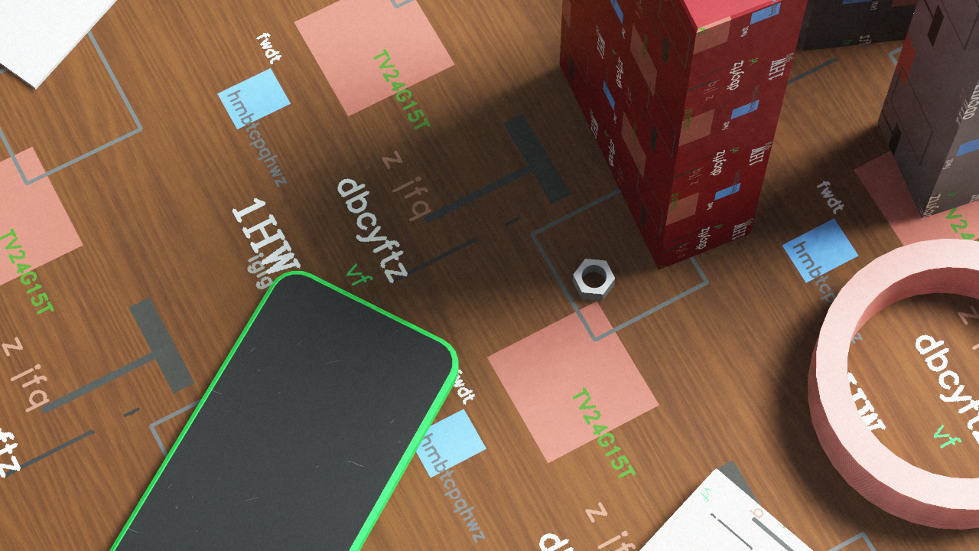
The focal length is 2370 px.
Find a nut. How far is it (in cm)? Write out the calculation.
Position in the image: (593, 268)
Opposite edges: (572, 277), (614, 281)
Size in the image = √((614 − 572)² + (281 − 277)²) = 42 px
Actual size ≈ 1.5 cm
Distance = focal length × actual size / size in the image = 2370 × 1.5 / 42 = 84.6 cm
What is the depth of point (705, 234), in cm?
82.9
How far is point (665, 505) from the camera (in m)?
0.81
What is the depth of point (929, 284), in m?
0.83
